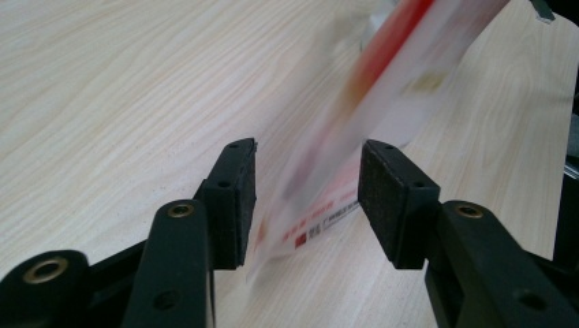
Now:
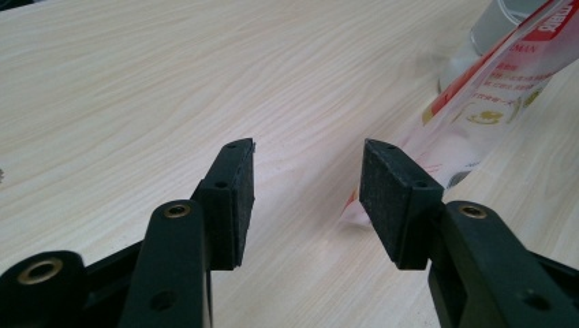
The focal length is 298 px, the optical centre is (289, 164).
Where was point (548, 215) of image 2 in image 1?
[488, 186]
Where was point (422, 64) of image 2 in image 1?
[342, 26]
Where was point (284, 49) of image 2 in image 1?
[168, 23]
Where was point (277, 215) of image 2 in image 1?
hidden
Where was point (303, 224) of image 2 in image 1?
hidden
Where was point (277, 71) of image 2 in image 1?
[159, 53]
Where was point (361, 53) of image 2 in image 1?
[268, 19]
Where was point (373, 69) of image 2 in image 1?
[284, 36]
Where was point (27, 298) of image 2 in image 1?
on the gripper
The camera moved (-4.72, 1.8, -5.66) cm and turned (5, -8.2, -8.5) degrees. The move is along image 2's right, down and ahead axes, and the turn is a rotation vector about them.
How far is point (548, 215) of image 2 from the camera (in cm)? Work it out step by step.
Same point in image 1: (488, 186)
Lens distortion: small
Without the rotation = (488, 186) rotated by (-5, 8.2, 8.5) degrees = (552, 253)
Parallax in y = 253 - 215 = 38 px
Pixels from centre = 253 - 164 = 89 px
Depth = (focal length · move down - pixels from centre · move ahead) / parallax = (298 · 1.8 - 89 · (-5.66)) / 38 = (536.4 - (-503.74)) / 38 = 1040.14 / 38 = 27.4 cm
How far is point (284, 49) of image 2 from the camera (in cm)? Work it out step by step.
Same point in image 1: (168, 23)
Lens distortion: small
Without the rotation = (168, 23) rotated by (-5, 8.2, 8.5) degrees = (237, 47)
Parallax in x = 237 - 284 = -47 px
Pixels from centre = 237 - 289 = -52 px
Depth = (focal length · move right - pixels from centre · move ahead) / parallax = (298 · (-4.72) - (-52) · (-5.66)) / (-47) = (-1406.56 - 294.32) / (-47) = -1700.88 / (-47) = 36.2 cm
